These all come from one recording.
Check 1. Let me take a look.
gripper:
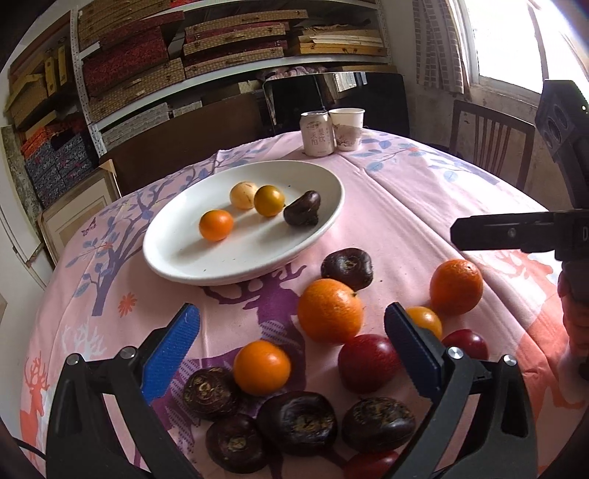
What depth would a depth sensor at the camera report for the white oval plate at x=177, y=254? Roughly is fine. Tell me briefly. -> I'd say 25 centimetres.
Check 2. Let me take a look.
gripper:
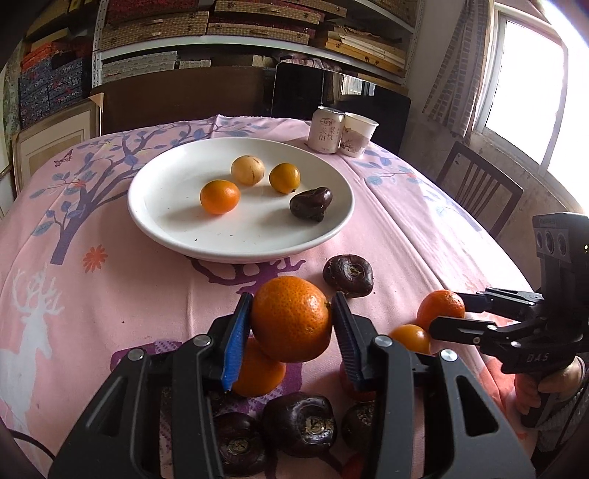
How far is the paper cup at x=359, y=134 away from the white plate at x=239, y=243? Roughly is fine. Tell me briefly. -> Around 34 centimetres.
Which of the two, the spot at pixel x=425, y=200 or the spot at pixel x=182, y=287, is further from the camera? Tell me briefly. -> Probably the spot at pixel x=425, y=200.
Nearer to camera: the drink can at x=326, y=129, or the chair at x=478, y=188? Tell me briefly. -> The drink can is nearer.
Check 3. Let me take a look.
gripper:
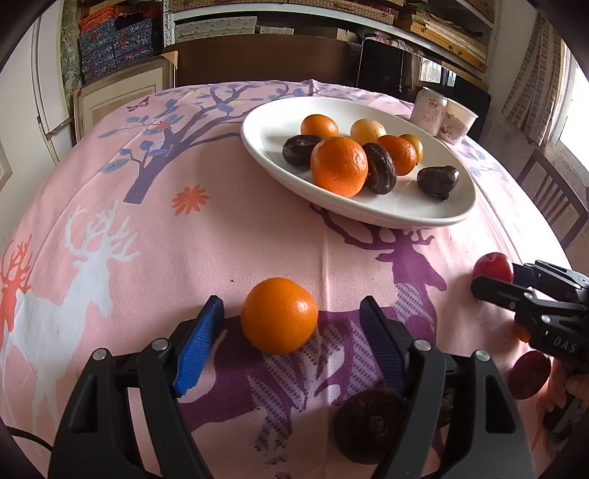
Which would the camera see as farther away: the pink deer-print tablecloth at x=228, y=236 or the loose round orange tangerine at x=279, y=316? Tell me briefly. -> The pink deer-print tablecloth, it's more distant.
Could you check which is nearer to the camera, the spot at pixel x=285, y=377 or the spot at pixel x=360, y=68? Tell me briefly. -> The spot at pixel x=285, y=377 is closest.
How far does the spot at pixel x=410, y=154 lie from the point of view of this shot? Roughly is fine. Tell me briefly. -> Its depth is about 18 centimetres.
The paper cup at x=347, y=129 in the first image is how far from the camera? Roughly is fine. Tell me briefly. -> 40 centimetres from the camera.
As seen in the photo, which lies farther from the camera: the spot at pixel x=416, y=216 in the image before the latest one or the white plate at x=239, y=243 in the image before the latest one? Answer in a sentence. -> The farther one is the spot at pixel x=416, y=216 in the image before the latest one.
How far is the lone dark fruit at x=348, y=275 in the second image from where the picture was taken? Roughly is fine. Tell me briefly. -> Close to 18 centimetres.
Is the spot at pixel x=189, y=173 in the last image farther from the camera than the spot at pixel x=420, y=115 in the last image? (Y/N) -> N
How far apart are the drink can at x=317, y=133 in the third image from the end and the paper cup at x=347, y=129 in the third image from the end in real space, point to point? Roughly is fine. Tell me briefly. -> 6 centimetres or so.
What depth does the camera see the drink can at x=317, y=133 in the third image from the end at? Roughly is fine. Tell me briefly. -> 40 centimetres, roughly.
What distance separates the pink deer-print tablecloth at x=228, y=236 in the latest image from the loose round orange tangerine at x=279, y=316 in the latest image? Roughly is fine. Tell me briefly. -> ~8 centimetres
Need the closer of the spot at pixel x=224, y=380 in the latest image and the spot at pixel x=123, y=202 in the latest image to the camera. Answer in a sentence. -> The spot at pixel x=224, y=380 in the latest image is the nearer one.
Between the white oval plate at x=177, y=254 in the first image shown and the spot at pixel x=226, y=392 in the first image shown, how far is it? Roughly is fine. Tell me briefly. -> Best guess: 18 centimetres.
